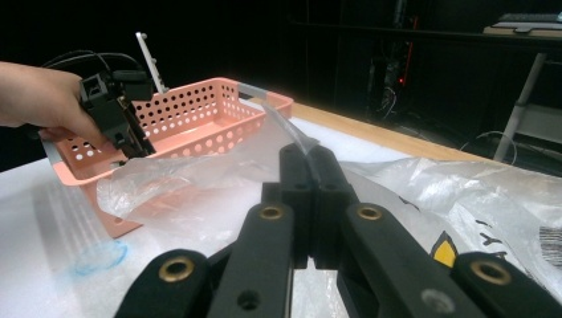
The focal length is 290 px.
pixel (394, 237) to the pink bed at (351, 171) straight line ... Can't see any pink bed
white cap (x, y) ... White cap not visible
